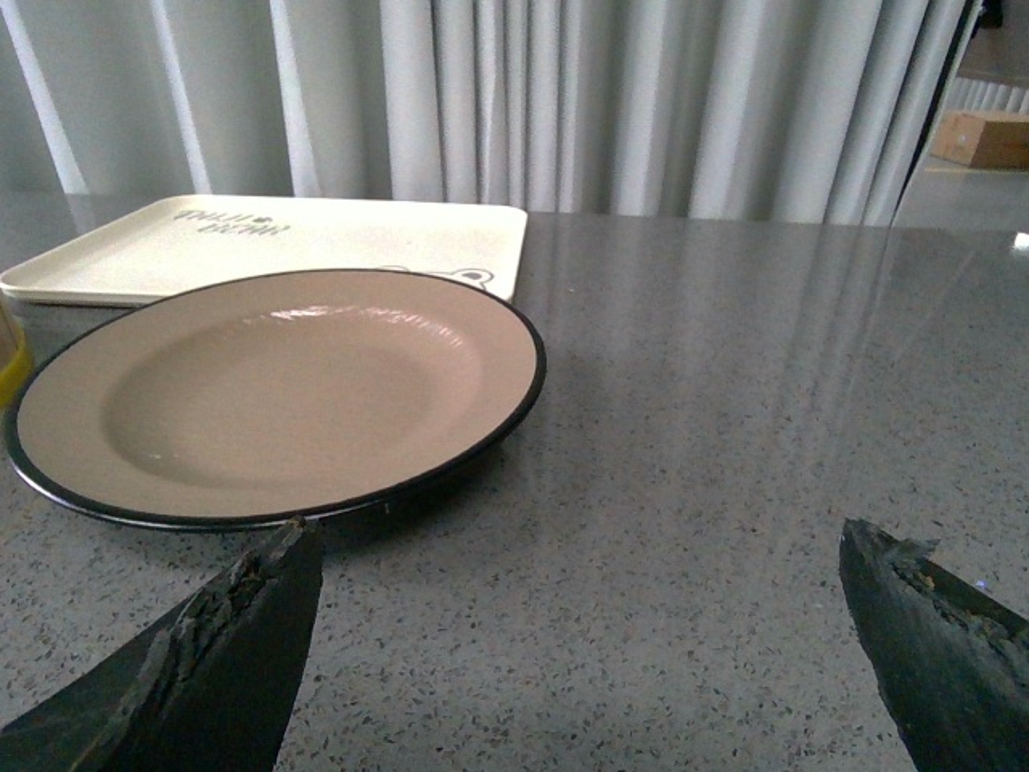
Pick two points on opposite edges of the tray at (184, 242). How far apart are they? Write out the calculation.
True span ~ 40.5 cm
Edge pixels: (48, 251), (521, 245)
Span in the image = sqrt((521 - 48)**2 + (251 - 245)**2) = 473 px
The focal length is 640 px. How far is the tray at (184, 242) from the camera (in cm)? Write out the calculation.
Distance from the camera = focal length * true span / span in the image = 640 * 40.5 / 473 = 54.8 cm
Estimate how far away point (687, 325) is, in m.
0.453
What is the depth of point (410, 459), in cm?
23.8
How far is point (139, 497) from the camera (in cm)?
21.0
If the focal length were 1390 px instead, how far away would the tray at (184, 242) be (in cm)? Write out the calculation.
Distance from the camera = focal length * true span / span in the image = 1390 * 40.5 / 473 = 119.0 cm
